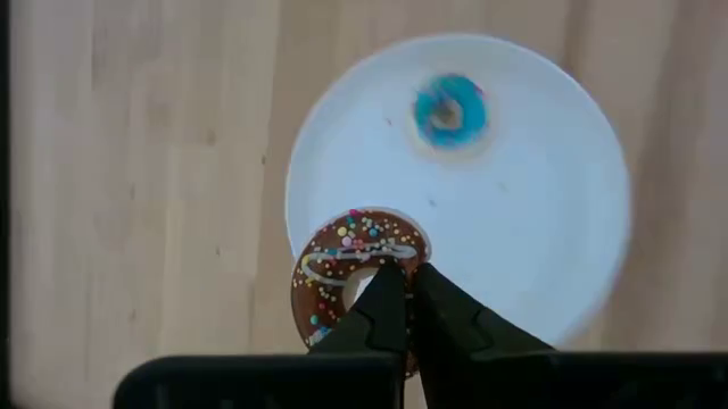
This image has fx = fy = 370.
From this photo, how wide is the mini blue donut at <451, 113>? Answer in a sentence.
That'd be about 4.1 cm.
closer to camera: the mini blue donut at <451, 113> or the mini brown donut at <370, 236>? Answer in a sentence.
That would be the mini brown donut.
